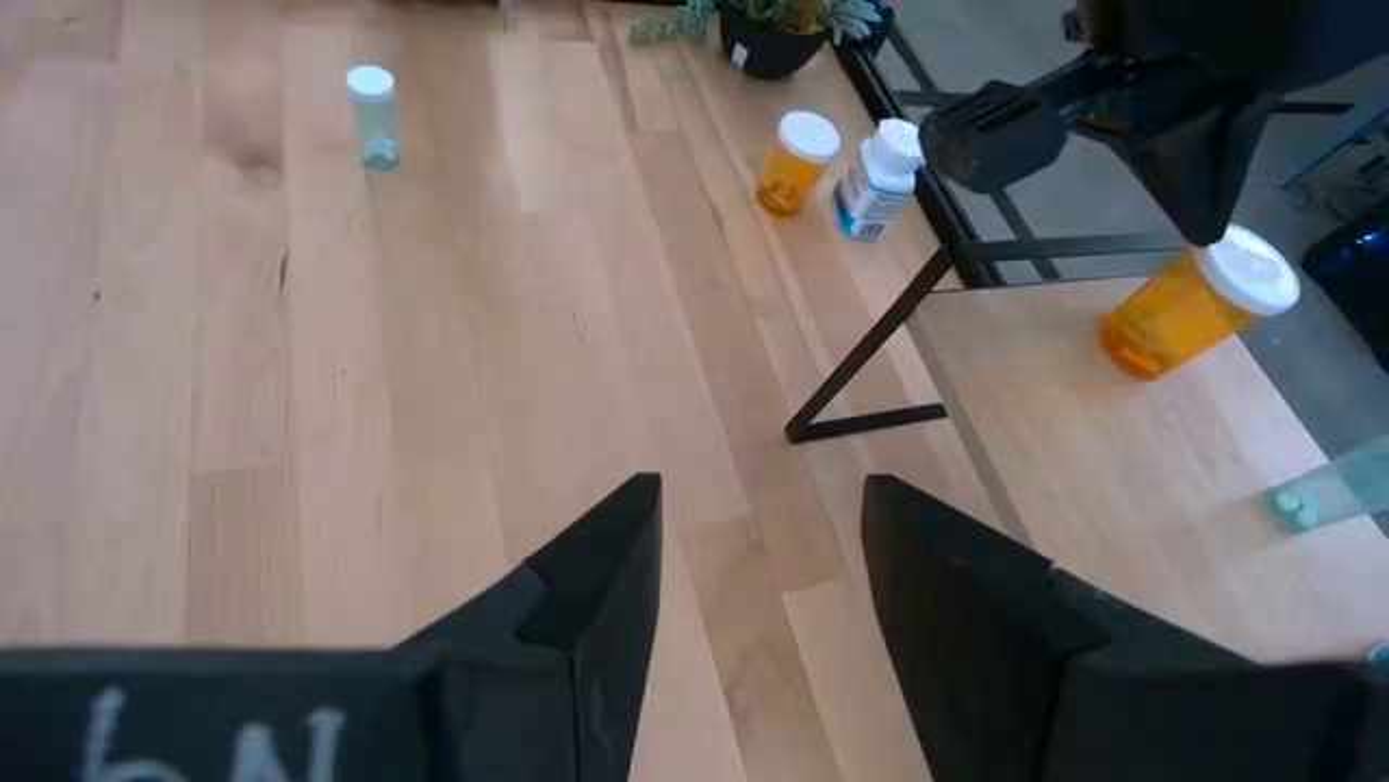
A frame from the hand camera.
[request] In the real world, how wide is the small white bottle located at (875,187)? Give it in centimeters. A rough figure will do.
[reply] 5 cm
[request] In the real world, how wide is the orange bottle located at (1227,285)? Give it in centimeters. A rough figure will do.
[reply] 4 cm
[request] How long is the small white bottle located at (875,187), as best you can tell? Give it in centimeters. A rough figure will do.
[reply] 9 cm
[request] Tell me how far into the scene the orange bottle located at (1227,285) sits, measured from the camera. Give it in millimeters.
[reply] 287 mm
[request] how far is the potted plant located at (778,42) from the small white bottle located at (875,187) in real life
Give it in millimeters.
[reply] 174 mm
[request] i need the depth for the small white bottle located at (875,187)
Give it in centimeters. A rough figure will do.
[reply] 51 cm
